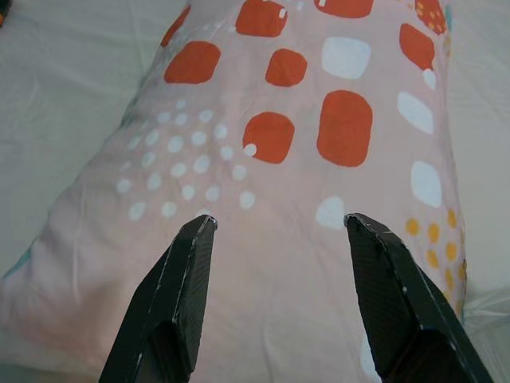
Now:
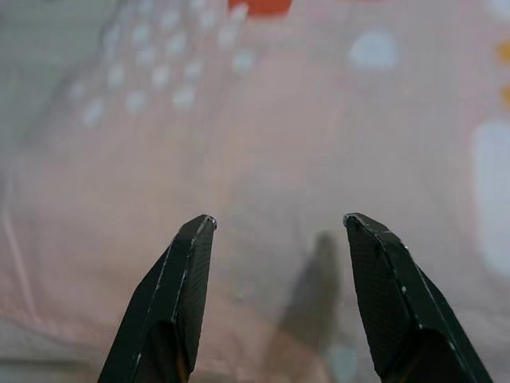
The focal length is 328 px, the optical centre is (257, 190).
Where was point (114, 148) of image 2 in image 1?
[148, 252]
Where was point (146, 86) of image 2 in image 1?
[176, 202]
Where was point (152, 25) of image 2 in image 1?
[184, 141]
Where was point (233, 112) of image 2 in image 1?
[238, 246]
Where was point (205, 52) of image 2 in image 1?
[223, 184]
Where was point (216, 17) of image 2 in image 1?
[235, 152]
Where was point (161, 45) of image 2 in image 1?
[190, 164]
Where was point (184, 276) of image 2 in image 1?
on the gripper
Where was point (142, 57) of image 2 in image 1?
[174, 171]
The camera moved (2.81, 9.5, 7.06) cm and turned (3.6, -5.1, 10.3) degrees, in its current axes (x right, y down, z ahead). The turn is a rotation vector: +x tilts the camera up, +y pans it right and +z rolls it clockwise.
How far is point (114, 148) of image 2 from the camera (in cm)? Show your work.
In image 1: (148, 252)
Lens distortion: small
With the camera's turn undone = (148, 252) rotated by (-3.6, 5.1, -10.3) degrees = (192, 288)
Parallax in y = 288 - 148 = 140 px
Pixels from centre = 288 - 190 = 98 px
Depth = (focal length * move down - pixels from centre * move ahead) / parallax = (328 * 9.5 - 98 * 7.06) / 140 = (3116 - 691.88) / 140 = 2424.12 / 140 = 17.3 cm
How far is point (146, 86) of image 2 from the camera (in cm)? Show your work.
In image 1: (176, 202)
Lens distortion: small
With the camera's turn undone = (176, 202) rotated by (-3.6, 5.1, -10.3) degrees = (211, 234)
Parallax in y = 234 - 86 = 148 px
Pixels from centre = 234 - 190 = 44 px
Depth = (focal length * move down - pixels from centre * move ahead) / parallax = (328 * 9.5 - 44 * 7.06) / 148 = (3116 - 310.64) / 148 = 2805.36 / 148 = 19.0 cm
